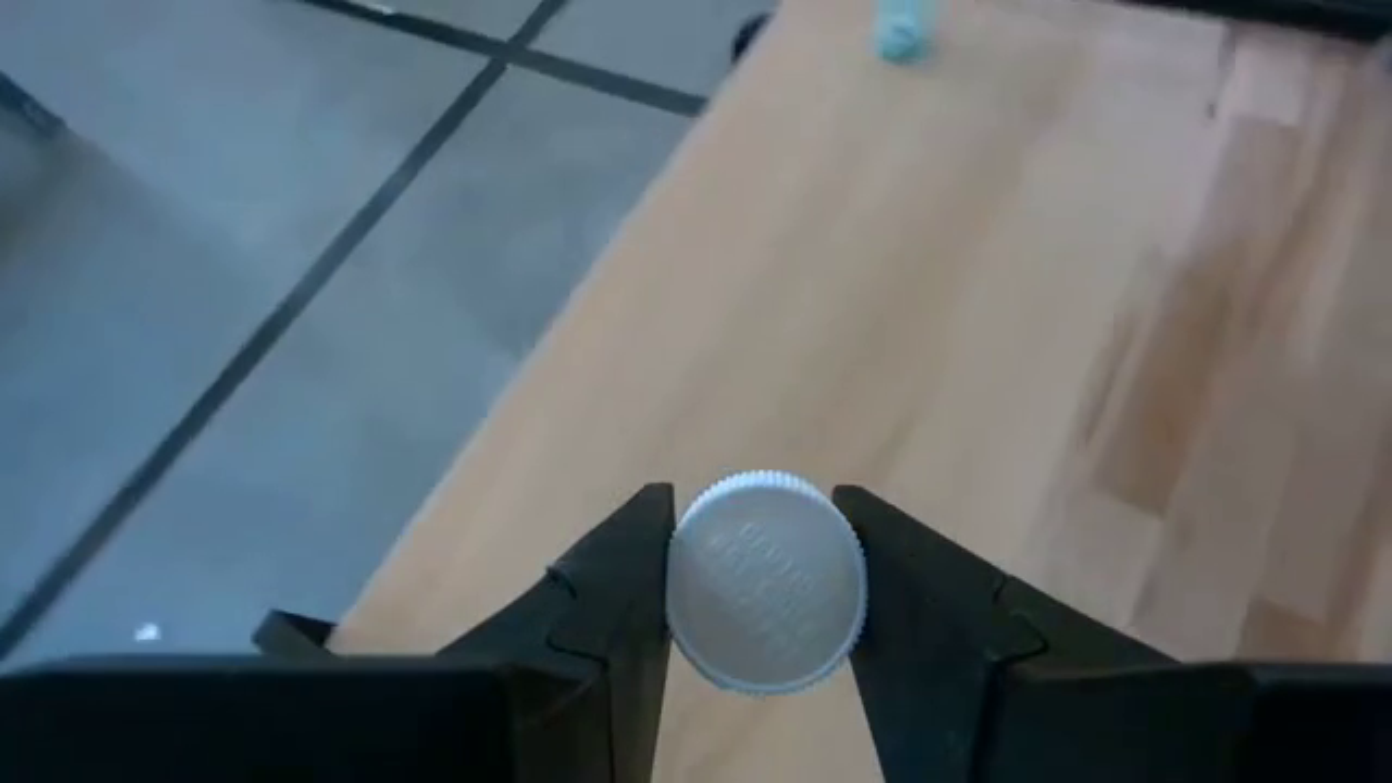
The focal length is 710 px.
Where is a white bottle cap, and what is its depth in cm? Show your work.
Position in the image: (766, 562)
Edges: (766, 473), (766, 692)
Apparent size = 692 − 473 = 219 px
Physical size ≈ 2.7 cm
Depth = focal length × physical size ÷ apparent size = 710 × 2.7 ÷ 219 = 8.8 cm
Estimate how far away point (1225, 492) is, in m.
0.353
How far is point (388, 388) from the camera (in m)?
1.427
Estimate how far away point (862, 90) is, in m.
0.316
